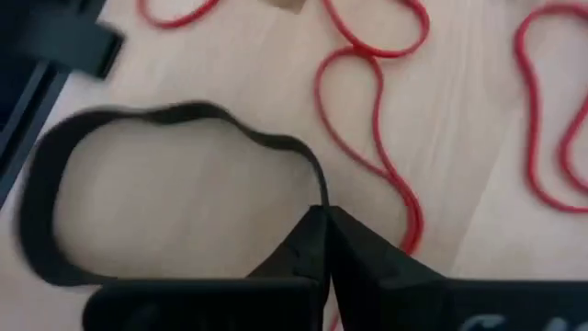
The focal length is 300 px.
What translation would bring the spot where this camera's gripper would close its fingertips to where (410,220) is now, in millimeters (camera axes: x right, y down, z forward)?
(33, 1, 2)

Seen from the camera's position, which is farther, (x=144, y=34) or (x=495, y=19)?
(x=144, y=34)

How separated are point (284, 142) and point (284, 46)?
0.04 metres

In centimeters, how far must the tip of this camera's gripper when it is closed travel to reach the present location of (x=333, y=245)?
2.2

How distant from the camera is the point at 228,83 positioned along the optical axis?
128mm

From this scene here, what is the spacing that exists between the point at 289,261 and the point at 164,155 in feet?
0.29

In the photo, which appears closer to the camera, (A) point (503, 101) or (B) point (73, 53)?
(A) point (503, 101)

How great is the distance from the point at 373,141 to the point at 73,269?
0.454ft

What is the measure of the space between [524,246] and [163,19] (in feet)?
0.58

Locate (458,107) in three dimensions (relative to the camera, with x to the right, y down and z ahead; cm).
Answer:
(6.3, -2.3, 11.4)

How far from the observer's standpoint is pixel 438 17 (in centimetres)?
11.9

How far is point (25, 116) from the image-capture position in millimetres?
140

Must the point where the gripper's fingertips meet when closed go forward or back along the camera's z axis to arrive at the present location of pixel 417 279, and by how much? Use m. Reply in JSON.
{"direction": "back", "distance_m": 0.053}

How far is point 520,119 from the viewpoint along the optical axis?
11.0 cm

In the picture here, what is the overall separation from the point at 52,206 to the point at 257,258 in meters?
0.10

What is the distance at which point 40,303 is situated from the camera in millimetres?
128

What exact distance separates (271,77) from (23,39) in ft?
0.40

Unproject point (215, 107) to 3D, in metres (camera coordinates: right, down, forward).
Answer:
(-0.033, -0.025, 0.123)

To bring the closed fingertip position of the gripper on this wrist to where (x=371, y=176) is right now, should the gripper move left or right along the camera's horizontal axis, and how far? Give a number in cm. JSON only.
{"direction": "right", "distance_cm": 1.9}

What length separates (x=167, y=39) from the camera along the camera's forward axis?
0.443 feet

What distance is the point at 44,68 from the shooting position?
138 mm

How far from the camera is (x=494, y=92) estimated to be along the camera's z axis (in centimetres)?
11.3

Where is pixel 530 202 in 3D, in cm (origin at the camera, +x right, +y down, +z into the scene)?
(8.5, 1.3, 10.7)

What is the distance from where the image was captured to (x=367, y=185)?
0.378ft

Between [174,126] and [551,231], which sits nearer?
[551,231]
